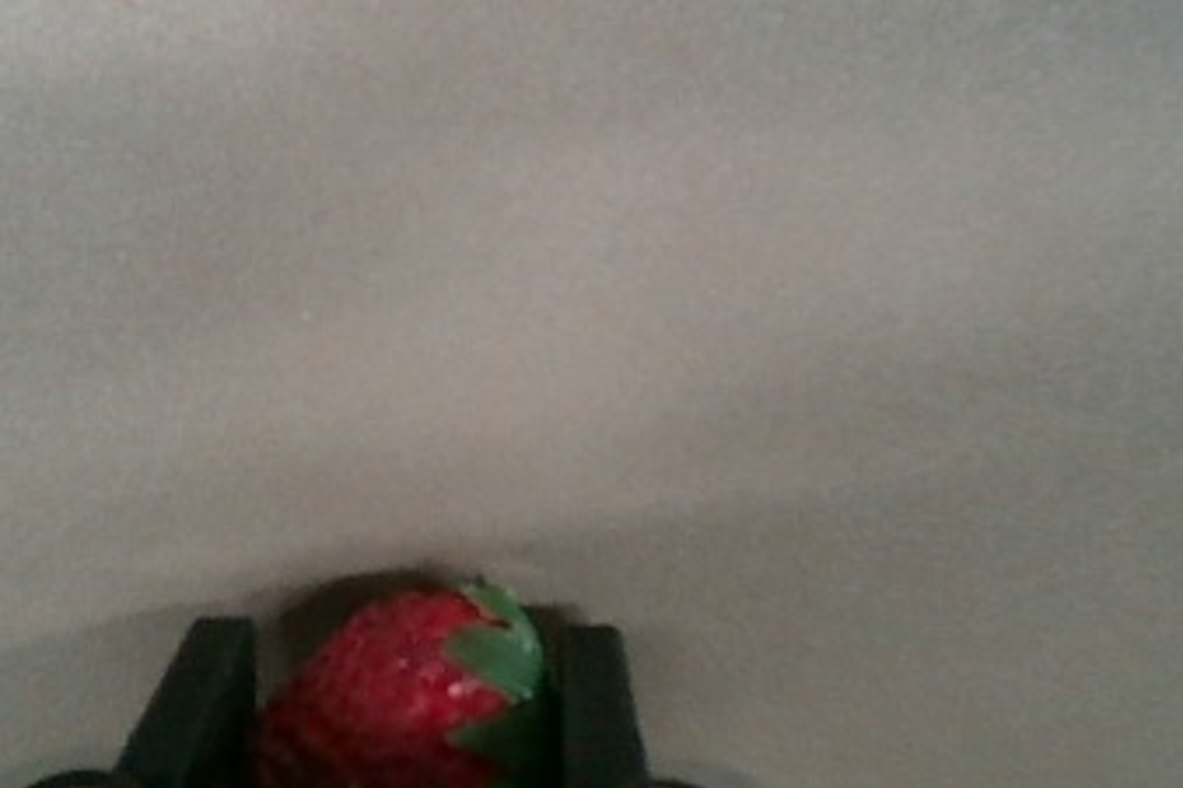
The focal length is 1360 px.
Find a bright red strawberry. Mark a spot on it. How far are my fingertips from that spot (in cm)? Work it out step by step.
Where the fingertips would meet: pixel (401, 752), depth ~ 16.4 cm
Bright red strawberry: pixel (379, 758), depth ~ 13.5 cm
Forward = object depth - fingertip depth = 13.5 - 16.4 = -2.9 cm
Right of the fingertips ~ 0.0 cm
Down from the fingertips ~ -1.1 cm
Distance = sqrt(forward**2 + right**2 + down**2) = sqrt((-2.9)**2 + 0.0**2 + (-1.1)**2) = 3.1 cm
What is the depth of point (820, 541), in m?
0.157
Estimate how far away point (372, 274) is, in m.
0.149
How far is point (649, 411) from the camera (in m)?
0.153
